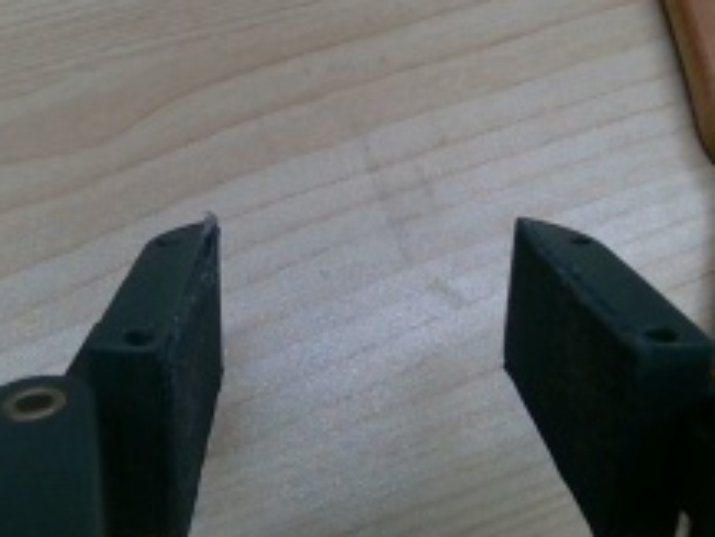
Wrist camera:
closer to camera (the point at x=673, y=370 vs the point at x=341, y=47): The point at x=673, y=370
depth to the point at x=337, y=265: 139 mm
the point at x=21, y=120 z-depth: 142 mm
